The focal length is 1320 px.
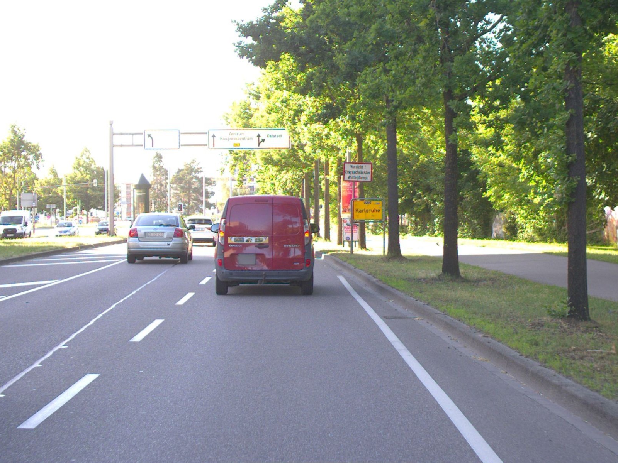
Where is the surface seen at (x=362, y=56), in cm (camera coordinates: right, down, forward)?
(132, -432, 3293)

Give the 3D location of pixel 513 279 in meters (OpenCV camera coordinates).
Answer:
(3.95, 0.92, 25.60)

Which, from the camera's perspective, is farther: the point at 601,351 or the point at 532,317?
the point at 532,317

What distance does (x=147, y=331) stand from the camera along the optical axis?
16098 millimetres

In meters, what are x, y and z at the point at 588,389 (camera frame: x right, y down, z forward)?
(2.14, 1.20, 10.17)

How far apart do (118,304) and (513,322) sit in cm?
691

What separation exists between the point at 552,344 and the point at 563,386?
96.2 inches

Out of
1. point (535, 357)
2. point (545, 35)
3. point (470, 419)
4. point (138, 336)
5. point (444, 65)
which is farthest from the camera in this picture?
point (444, 65)

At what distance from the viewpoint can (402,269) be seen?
2874 cm

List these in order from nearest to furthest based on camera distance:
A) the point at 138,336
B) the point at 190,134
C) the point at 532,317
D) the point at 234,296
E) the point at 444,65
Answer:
the point at 138,336, the point at 532,317, the point at 234,296, the point at 444,65, the point at 190,134

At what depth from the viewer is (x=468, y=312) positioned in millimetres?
16837

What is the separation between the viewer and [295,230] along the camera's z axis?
74.0 feet

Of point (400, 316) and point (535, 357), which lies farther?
point (400, 316)

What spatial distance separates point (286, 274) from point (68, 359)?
9.46 m

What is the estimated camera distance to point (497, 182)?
79.2 m

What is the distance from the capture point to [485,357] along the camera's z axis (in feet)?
44.5

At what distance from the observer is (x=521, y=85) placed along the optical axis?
23346 millimetres

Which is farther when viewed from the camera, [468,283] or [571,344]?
[468,283]

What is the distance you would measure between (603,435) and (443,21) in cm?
1505

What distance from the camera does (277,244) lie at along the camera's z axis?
2254cm

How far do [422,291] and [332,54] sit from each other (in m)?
16.0

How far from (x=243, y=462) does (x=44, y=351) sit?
6309mm

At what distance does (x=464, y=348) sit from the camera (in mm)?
14491
